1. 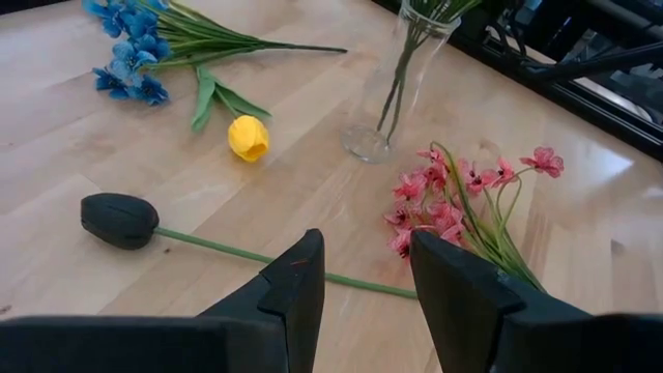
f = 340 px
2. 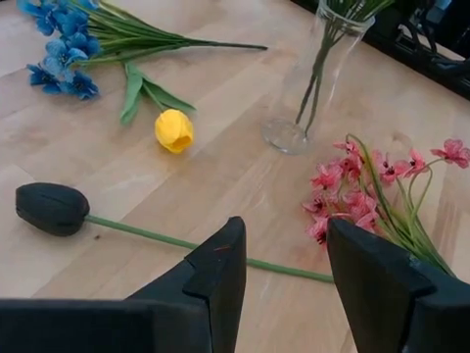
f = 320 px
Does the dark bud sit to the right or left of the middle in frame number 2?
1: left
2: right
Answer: 1
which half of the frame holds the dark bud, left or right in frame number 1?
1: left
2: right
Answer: 1
